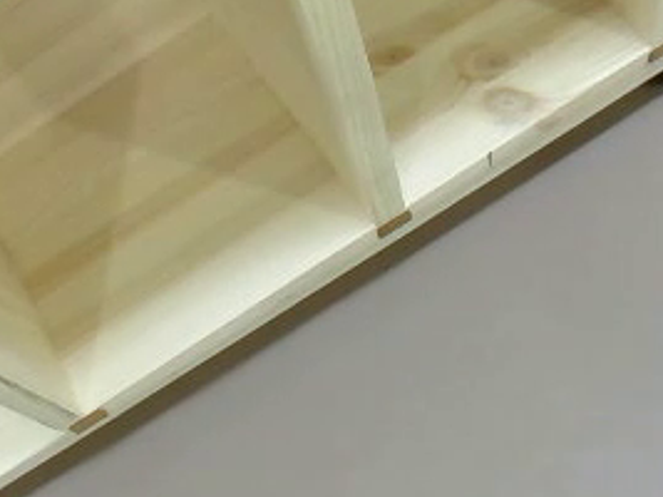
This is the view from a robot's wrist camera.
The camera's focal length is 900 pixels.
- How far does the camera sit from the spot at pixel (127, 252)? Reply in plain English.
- The estimated depth of the spot at pixel (127, 252) from the camera is 485 mm.
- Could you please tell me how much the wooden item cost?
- Sorry, I can't tell its price from the photo.
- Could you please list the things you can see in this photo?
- I can see a pale wooden structure with upright dividers, small brown pieces along its edge, and a plain grey surface.
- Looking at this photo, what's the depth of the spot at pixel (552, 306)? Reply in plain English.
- Measured from the camera, the spot at pixel (552, 306) is 497 mm away.
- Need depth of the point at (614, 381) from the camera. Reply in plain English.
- The camera sees the point at (614, 381) at a depth of 475 mm.
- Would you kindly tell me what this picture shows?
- The picture shows a close, tilted view of part of a light-coloured wooden unit split into compartments, next to a smooth grey surface.
